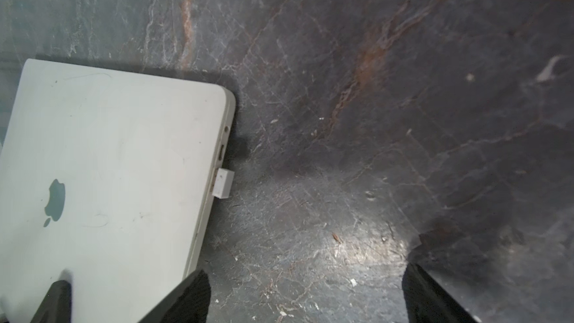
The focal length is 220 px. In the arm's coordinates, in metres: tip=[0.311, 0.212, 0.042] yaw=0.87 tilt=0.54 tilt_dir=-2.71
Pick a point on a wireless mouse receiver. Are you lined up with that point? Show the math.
Wireless mouse receiver: pixel (225, 183)
Spot straight below the gripper: (331, 247)
Offset right in the image ≈ -0.063 m
Offset up in the image ≈ 0.028 m
Image right, in the arm's axes = (cos(yaw), sin(yaw)) = (cos(0.87), sin(0.87)) = (0.645, 0.764)
Image up, in the arm's axes = (-sin(yaw), cos(yaw)) = (-0.764, 0.645)
Move = offset right × image right + offset up × image up = -0.063 × (0.645, 0.764) + 0.028 × (-0.764, 0.645) = (-0.062, -0.030) m
Goal = tip + move = (0.311, 0.212) + (-0.062, -0.030) = (0.249, 0.182) m
Length of the move = √((-0.062)² + (-0.030)²) = 0.069 m
Lined up (within 0.02 m)? 0.069 ≥ 0.02, so no
